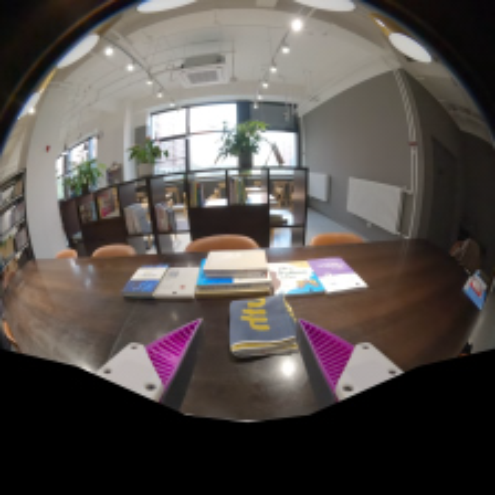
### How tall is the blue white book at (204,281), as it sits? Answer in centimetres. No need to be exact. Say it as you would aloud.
Six centimetres

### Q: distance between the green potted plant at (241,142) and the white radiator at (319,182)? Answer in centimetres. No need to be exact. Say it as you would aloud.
Three hundred seventy-five centimetres

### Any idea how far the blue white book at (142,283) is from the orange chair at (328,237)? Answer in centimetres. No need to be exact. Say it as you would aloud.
One hundred two centimetres

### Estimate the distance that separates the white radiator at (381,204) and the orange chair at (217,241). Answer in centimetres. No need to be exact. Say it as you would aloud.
Two hundred seventy-three centimetres

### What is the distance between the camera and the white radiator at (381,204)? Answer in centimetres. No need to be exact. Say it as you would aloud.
Two hundred forty-six centimetres

